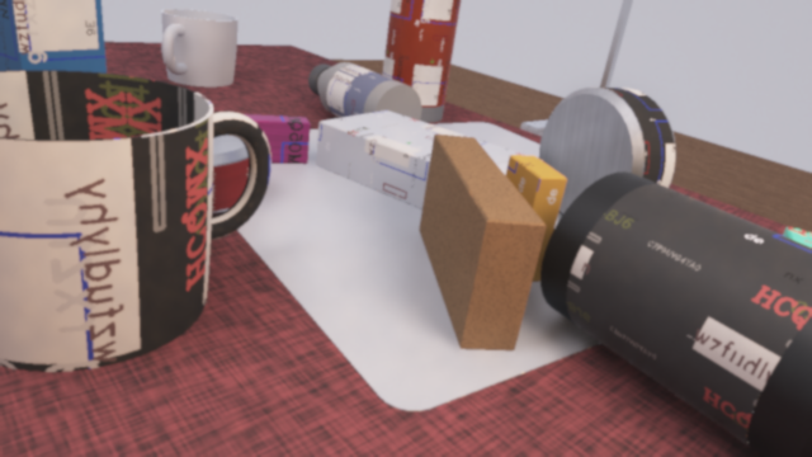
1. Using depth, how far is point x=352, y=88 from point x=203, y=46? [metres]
0.173
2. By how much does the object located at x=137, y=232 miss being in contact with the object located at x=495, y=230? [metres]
0.081
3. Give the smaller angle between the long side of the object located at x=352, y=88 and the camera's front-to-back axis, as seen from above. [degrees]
41
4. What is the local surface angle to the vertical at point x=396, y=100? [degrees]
0
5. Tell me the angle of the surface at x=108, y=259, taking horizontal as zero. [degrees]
88
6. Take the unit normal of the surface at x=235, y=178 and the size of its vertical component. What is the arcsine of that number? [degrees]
0
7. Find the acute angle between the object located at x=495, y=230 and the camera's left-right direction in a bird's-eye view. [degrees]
82
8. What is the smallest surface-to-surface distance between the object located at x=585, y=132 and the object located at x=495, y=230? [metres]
0.083
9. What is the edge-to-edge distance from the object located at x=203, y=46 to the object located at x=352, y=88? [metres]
0.093
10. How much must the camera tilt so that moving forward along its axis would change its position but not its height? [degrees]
24
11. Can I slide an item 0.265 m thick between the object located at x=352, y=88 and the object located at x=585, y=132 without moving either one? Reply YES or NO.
NO.
